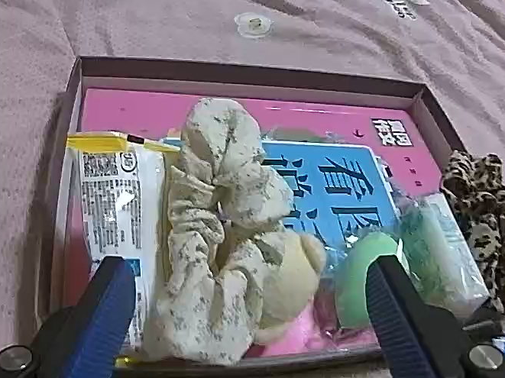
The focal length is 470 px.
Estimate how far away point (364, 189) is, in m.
0.34
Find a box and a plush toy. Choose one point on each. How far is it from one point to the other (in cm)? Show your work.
Box: pixel (418, 137), depth ≈ 39.8 cm
Plush toy: pixel (290, 289), depth ≈ 23.0 cm
Gap in the image plane ≈ 14.9 cm
Depth gap = 39.8 − 23.0 = 16.8 cm
Total distance = √(gap in the image plane² + depth gap²) = √(14.9² + 16.8²) = 22.5 cm
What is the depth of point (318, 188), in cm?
33.3
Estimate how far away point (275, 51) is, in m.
0.42
